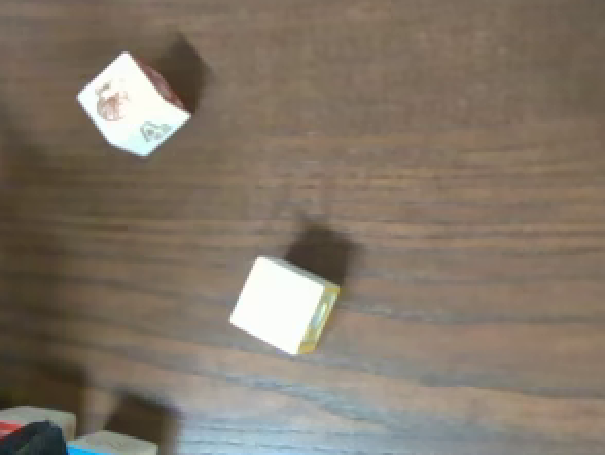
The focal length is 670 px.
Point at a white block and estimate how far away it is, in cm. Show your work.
Position in the image: (132, 106)
Endpoints: (102, 73), (163, 140)
Span in pixels = sqrt((163 - 102)**2 + (140 - 73)**2) = 91 px
Real span ~ 3.8 cm
Depth = focal length * real span / span in pixels = 670 * 3.8 / 91 = 28.0 cm
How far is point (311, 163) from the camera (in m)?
0.299
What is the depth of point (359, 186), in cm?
29.4
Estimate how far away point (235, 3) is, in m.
0.314
